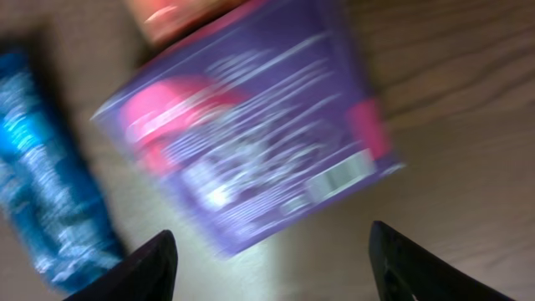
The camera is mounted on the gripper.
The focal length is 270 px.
**Question:** left or right: gripper position relative to the purple package in the image?
a. right
b. left
**Answer:** a.

**Question:** Is the straight-line separation between the barcode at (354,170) and the gripper's fingertips more than 4.7 inches?
a. No
b. Yes
**Answer:** a.

**Question:** To get to the purple package, does the barcode need to travel up or down in the frame?
a. up
b. down
**Answer:** a.

